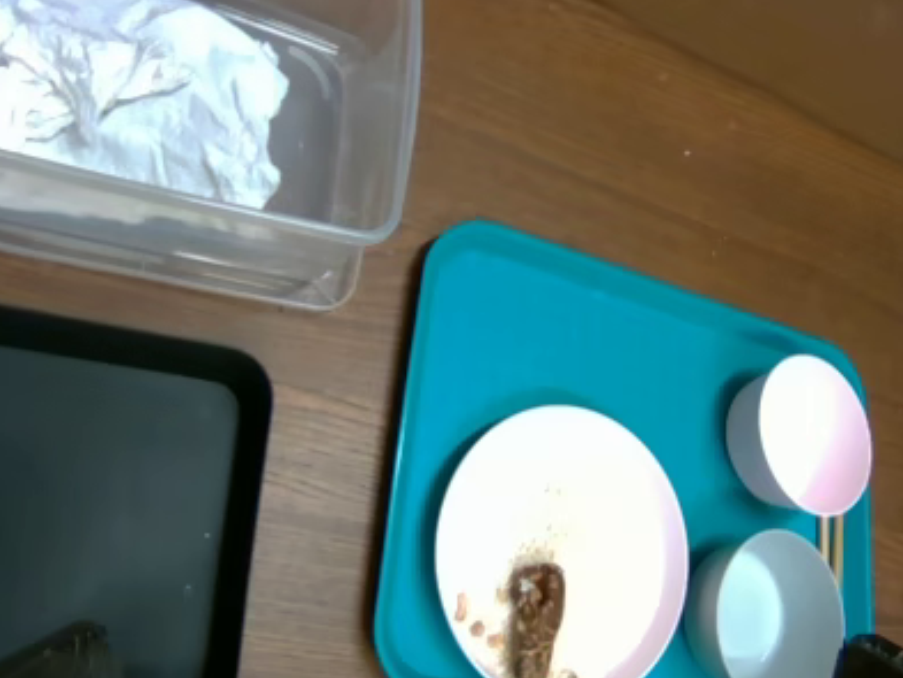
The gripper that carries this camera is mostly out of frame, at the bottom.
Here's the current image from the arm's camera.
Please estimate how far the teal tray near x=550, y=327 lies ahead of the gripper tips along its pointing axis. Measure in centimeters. 41.6 cm in the pointing direction.
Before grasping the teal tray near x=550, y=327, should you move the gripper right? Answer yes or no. Yes.
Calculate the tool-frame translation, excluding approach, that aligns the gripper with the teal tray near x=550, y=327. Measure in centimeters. Move 4.9 cm right and 11.3 cm down.
